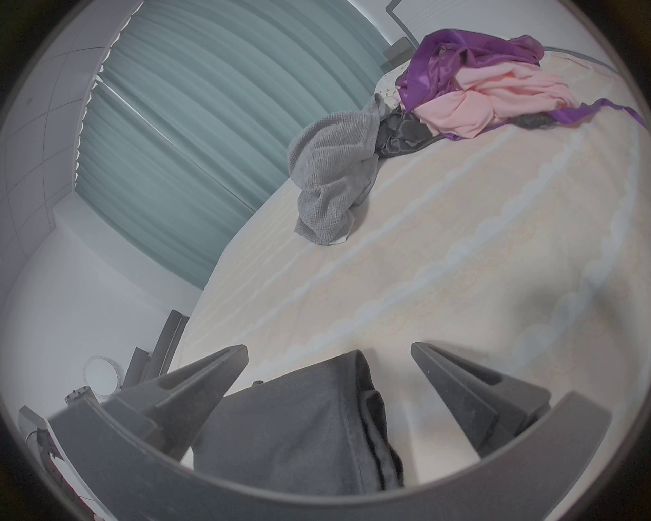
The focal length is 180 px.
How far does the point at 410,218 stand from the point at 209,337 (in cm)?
51.1

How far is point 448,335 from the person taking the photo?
0.280ft

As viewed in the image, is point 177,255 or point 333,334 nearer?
point 333,334

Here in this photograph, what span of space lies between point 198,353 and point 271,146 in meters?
1.353

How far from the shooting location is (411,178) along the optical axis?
189mm

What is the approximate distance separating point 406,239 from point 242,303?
33.1 centimetres

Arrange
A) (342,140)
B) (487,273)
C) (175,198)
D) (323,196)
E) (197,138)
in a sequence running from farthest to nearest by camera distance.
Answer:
(175,198)
(197,138)
(342,140)
(323,196)
(487,273)

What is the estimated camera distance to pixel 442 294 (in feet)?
0.332

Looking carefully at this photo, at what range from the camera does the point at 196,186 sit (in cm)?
127.1

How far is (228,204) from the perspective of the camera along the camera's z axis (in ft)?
4.675

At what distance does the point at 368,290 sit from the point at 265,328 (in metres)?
0.157

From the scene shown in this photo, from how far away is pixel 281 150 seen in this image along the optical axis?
1.182 meters

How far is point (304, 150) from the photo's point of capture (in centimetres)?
24.7

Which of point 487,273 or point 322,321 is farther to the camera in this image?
point 322,321

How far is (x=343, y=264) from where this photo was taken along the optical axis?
0.622ft

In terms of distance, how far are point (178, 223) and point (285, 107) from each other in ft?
5.020

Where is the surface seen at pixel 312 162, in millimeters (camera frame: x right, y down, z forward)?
(-17, -132, 217)

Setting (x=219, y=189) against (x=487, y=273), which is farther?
(x=219, y=189)

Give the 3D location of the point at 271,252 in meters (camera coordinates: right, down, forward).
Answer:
(-0.119, -0.019, 0.382)

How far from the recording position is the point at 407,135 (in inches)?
8.75

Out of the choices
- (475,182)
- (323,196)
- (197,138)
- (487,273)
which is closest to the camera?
(487,273)

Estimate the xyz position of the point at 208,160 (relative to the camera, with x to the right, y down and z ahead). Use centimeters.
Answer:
(-95.2, -81.1, 114.5)
